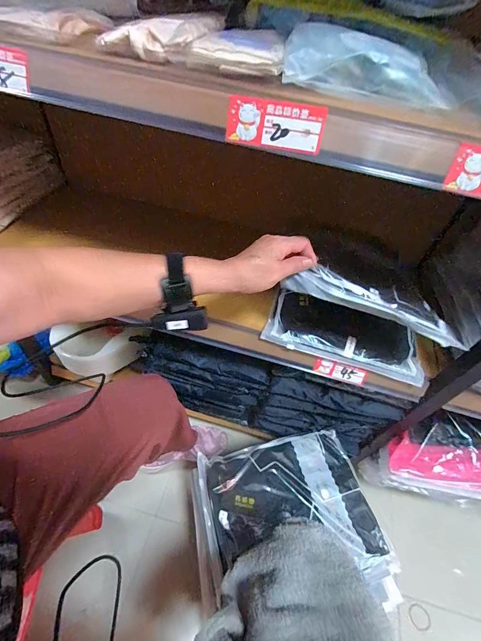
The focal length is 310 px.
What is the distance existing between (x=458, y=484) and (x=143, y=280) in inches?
27.26

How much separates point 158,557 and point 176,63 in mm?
944

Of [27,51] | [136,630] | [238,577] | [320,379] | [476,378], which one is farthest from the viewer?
[136,630]

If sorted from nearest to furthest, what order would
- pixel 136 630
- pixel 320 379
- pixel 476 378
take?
pixel 476 378 → pixel 320 379 → pixel 136 630

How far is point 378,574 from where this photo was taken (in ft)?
1.892

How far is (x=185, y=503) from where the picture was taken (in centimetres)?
81.2

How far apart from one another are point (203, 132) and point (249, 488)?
60.6 cm

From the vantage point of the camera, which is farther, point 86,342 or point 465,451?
point 86,342

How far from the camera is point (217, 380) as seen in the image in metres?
0.681

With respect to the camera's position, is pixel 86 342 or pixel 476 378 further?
pixel 86 342

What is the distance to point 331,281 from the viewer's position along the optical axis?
0.406 meters

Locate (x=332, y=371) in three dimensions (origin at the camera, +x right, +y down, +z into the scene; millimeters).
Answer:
(163, 90, 545)

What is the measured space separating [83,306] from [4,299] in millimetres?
68

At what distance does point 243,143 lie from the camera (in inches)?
11.45

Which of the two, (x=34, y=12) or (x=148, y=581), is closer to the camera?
(x=34, y=12)

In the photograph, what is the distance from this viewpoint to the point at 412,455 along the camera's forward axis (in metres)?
0.612

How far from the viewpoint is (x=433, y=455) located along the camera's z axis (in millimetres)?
606

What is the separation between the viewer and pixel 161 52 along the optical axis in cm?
28.3

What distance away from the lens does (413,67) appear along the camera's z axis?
0.903 feet

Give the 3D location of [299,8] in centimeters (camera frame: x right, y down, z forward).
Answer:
(6.6, -34.7, 33.2)

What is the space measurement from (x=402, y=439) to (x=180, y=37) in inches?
28.50

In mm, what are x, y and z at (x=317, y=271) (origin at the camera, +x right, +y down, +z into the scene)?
(103, -67, 410)

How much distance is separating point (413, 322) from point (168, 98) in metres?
0.379
